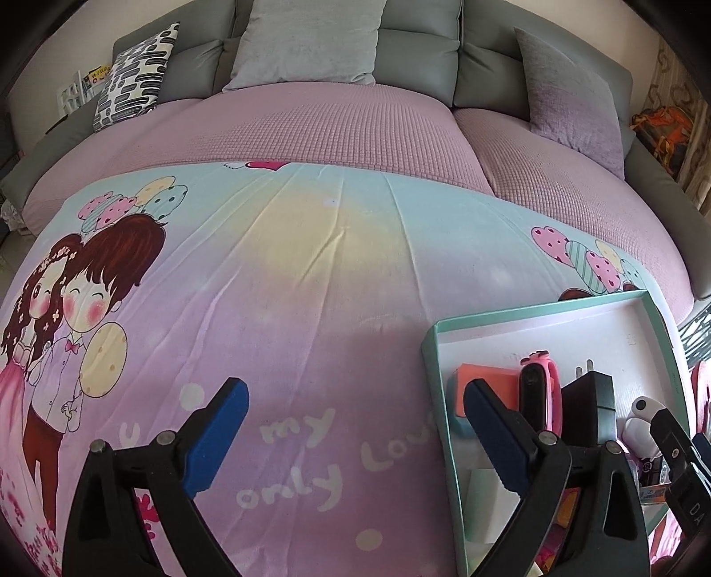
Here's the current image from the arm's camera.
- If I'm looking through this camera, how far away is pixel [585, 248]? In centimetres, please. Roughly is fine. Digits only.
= 23
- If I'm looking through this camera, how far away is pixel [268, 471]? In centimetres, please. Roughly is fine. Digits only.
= 13
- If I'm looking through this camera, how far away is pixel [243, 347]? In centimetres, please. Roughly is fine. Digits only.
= 16
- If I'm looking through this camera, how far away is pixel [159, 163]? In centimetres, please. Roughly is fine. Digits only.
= 31
